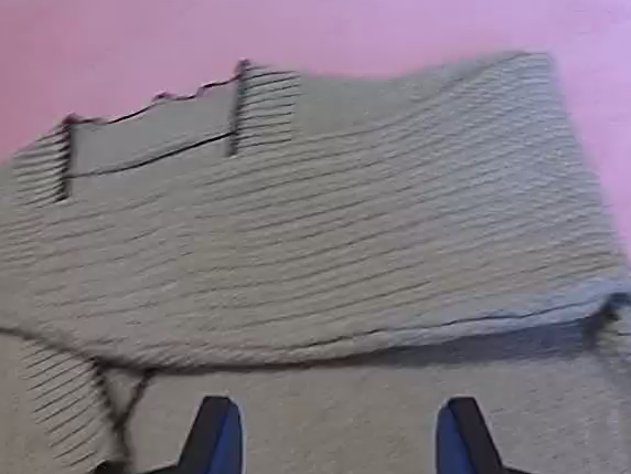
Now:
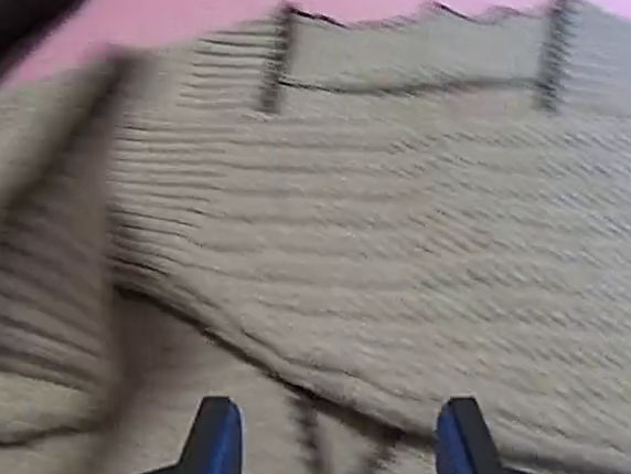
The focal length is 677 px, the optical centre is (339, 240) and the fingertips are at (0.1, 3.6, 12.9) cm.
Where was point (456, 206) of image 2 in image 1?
[179, 231]
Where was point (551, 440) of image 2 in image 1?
[235, 352]
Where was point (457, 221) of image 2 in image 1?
[179, 240]
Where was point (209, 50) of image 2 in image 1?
[21, 164]
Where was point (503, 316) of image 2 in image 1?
[206, 290]
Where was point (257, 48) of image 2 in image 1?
[52, 154]
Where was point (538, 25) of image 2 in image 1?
[230, 92]
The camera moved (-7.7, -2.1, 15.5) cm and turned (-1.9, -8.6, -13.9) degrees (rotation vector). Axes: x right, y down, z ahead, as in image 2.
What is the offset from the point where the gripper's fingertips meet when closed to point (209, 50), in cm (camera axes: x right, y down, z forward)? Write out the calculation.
In image 1: (21, 164)
Lens distortion: too large to triangulate
Depth ≈ 34.8 cm
Right of the camera ≈ -7.0 cm
Down from the camera ≈ -10.2 cm
From the fingertips = (right, down, depth) - fingertips = (-7.0, -10.2, 34.8) - (0.1, 3.6, 12.9) = (-7.1, -13.8, 21.9) cm
If I closed now, would that point be between the fingertips? no
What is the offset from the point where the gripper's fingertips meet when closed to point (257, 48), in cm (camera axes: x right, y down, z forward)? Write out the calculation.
In image 1: (52, 154)
Lens distortion: too large to triangulate
Depth ≈ 34.3 cm
Right of the camera ≈ -4.3 cm
Down from the camera ≈ -10.1 cm
From the fingertips = (right, down, depth) - fingertips = (-4.3, -10.1, 34.3) - (0.1, 3.6, 12.9) = (-4.4, -13.7, 21.4) cm
If I closed now, would that point be between the fingertips? no
